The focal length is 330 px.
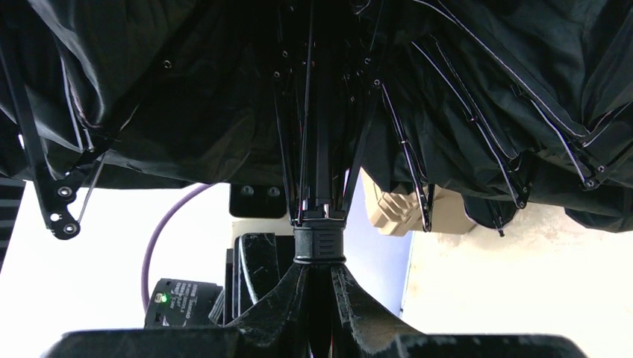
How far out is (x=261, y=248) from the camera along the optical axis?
0.600 ft

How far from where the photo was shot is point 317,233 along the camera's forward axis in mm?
120

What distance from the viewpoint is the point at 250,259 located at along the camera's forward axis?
177 mm

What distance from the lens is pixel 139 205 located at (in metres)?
0.716

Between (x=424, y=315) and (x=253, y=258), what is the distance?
67.4cm

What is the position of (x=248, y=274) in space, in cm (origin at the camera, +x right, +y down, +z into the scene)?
(-3.9, 4.8, 17.2)

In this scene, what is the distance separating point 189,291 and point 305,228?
0.178 meters

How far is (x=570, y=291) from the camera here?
430mm

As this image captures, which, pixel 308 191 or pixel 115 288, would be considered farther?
pixel 115 288

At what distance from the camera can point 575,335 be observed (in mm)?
417

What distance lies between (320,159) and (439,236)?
668mm

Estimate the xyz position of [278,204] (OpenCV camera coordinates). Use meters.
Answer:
(-0.029, 0.014, 0.215)

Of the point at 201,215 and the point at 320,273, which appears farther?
the point at 201,215

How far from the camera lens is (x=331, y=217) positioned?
0.121m

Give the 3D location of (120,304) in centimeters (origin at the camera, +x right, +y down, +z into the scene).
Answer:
(-43.1, 25.8, 68.3)

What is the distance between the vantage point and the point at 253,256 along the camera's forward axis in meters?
0.178

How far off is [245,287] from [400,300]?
2.451 feet

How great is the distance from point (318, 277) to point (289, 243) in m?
0.084

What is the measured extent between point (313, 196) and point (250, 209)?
0.315 ft

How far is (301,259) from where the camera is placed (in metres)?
0.122
